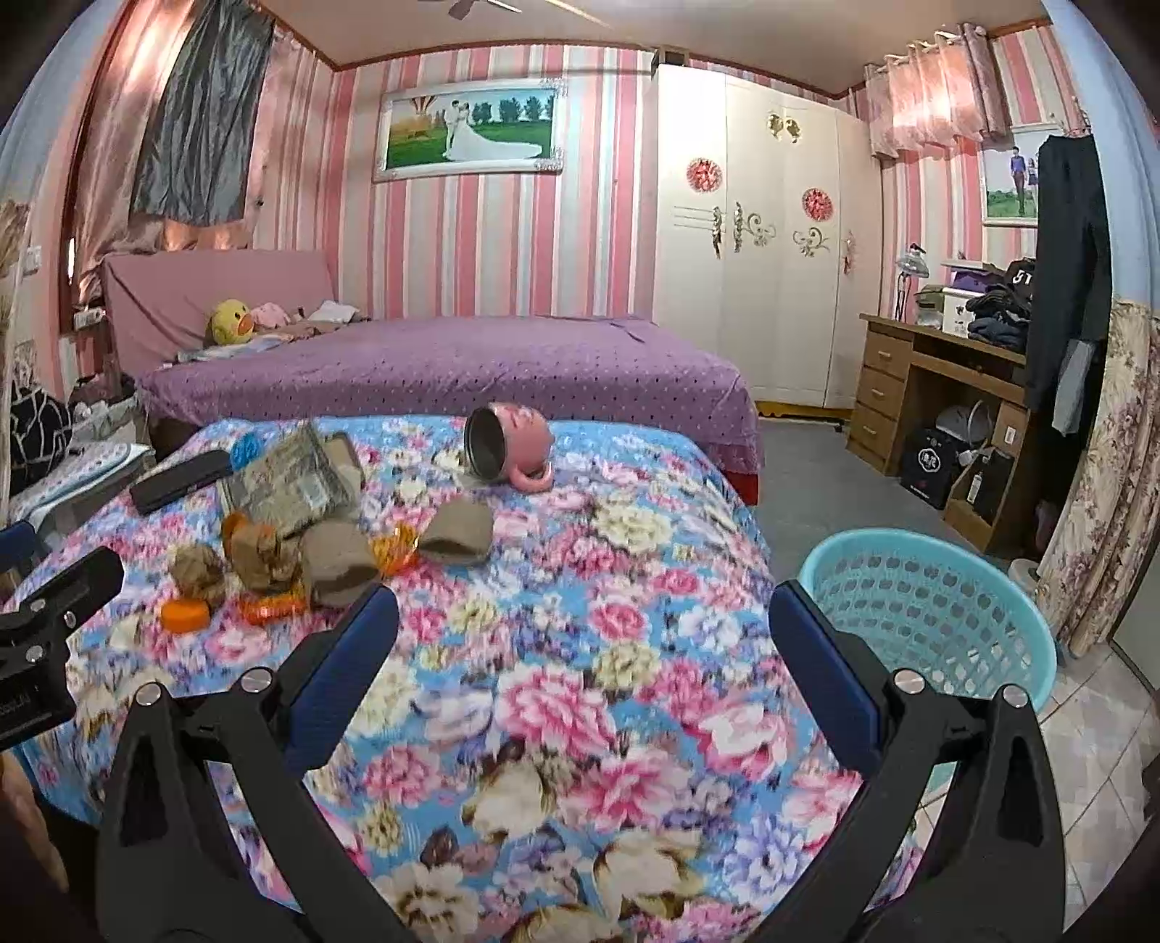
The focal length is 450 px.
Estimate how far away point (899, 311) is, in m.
2.055
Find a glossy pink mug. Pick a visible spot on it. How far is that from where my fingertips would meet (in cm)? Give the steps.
Where the fingertips would meet: at (582, 585), depth ~ 12.9 cm
Glossy pink mug: at (509, 440), depth ~ 41.9 cm
Ahead = object depth - fingertip depth = 41.9 - 12.9 = 29.0 cm
Right of the fingertips ~ -6.7 cm
Down from the fingertips ~ -5.6 cm
Total distance = sqrt(ahead**2 + right**2 + down**2) = sqrt(29.0**2 + (-6.7)**2 + (-5.6)**2) = 30.3 cm
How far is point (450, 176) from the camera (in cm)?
255.8
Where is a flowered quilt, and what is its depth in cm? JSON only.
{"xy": [586, 744], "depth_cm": 18.7}
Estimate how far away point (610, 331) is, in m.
1.925
